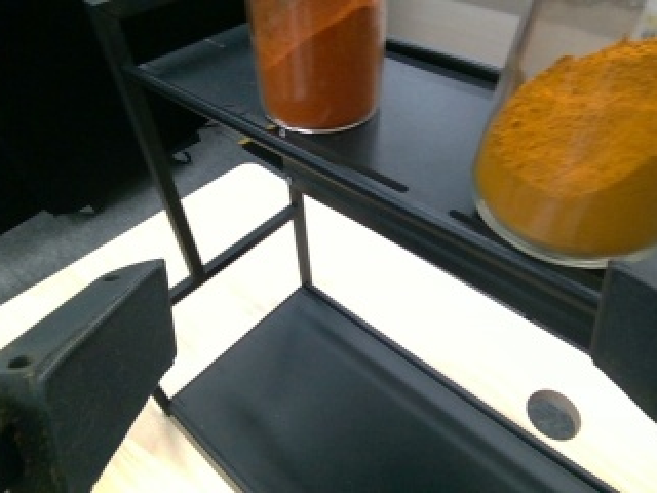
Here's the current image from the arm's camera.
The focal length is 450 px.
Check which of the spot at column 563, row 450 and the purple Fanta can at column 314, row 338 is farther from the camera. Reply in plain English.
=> The camera can't see the purple Fanta can from here.
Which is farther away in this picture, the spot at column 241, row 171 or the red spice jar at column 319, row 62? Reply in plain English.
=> Between the red spice jar at column 319, row 62 and the spot at column 241, row 171, the one that lies farther from the camera is the spot at column 241, row 171.
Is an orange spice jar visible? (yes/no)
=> Yes.
